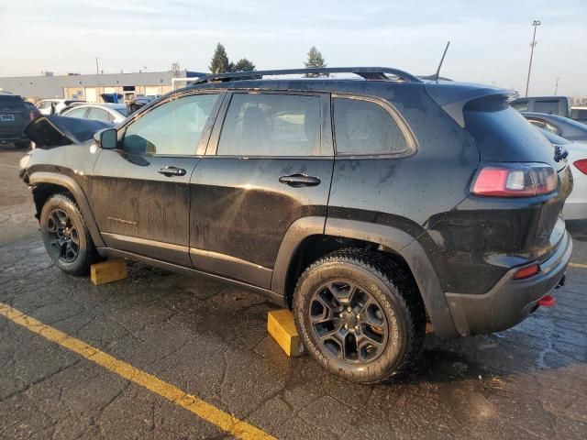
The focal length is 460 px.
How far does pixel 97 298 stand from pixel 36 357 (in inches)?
37.5

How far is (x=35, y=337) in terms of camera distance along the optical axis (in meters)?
3.26

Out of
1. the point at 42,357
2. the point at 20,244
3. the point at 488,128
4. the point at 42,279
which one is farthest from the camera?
the point at 20,244

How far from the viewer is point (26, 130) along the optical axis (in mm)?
4461

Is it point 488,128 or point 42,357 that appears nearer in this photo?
point 488,128

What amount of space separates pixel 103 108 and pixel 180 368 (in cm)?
992

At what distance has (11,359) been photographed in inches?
117

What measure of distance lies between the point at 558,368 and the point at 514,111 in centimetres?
165

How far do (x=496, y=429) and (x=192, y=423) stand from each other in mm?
1573

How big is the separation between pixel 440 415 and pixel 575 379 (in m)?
0.97

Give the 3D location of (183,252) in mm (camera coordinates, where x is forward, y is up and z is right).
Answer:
(3400, -239, -803)

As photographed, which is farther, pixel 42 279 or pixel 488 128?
pixel 42 279

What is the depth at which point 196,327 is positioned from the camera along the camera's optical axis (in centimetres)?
344

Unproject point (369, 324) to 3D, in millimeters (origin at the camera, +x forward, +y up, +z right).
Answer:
(2697, -605, 440)

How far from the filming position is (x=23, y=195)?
835 cm

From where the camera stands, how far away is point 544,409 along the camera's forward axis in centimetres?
254

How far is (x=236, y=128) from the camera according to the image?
319 centimetres

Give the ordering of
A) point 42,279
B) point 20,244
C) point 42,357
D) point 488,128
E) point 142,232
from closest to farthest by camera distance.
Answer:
point 488,128 < point 42,357 < point 142,232 < point 42,279 < point 20,244

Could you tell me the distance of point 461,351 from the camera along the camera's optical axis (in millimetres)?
3156

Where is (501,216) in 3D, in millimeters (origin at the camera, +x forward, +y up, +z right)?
(2279, 16, 1020)

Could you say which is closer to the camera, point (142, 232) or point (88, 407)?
point (88, 407)

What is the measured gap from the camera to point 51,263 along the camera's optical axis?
15.7ft

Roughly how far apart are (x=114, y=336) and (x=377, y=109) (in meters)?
2.37
